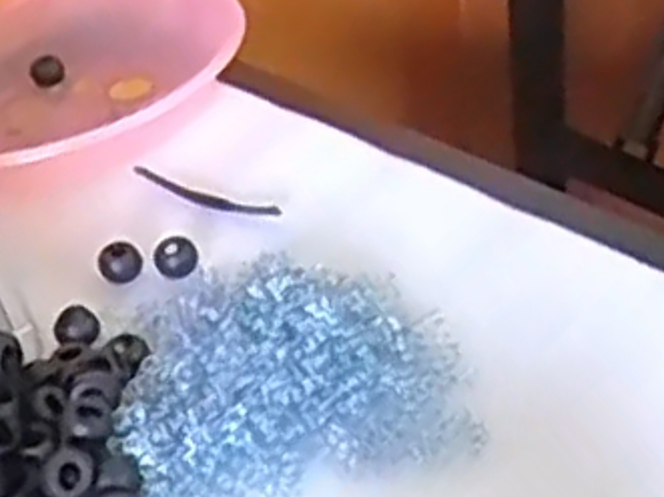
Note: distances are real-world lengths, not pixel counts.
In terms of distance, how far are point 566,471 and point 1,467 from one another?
188 mm

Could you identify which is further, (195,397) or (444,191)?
(444,191)

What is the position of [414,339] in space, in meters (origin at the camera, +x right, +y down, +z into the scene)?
(0.030, 0.034, 0.456)

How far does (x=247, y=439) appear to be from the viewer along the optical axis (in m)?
0.430

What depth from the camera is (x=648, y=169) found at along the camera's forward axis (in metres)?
0.905

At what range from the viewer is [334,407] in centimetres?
43.2

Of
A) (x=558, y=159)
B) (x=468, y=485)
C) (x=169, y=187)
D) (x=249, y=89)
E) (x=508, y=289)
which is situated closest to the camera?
(x=468, y=485)

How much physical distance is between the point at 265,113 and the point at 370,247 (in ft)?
0.368

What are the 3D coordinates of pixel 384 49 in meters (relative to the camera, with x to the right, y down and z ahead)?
(0.039, -0.147, 0.914)

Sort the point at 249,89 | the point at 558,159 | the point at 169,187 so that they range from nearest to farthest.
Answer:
the point at 169,187
the point at 249,89
the point at 558,159

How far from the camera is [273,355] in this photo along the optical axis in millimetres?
449

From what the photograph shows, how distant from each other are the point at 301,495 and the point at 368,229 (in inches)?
5.49

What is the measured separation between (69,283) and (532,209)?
0.197m

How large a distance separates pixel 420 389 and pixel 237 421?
0.065 metres

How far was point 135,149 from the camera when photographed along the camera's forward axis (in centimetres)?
58.0

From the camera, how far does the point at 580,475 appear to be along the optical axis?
411 mm

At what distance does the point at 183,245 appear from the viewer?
516 millimetres

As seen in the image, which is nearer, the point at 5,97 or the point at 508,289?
the point at 508,289

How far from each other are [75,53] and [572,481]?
37.9cm

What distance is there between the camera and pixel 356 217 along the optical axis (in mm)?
524

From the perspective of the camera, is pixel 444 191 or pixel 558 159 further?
pixel 558 159

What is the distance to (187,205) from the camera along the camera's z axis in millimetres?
553

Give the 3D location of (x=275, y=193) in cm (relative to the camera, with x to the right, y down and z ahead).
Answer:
(-2.4, -2.4, 54.6)
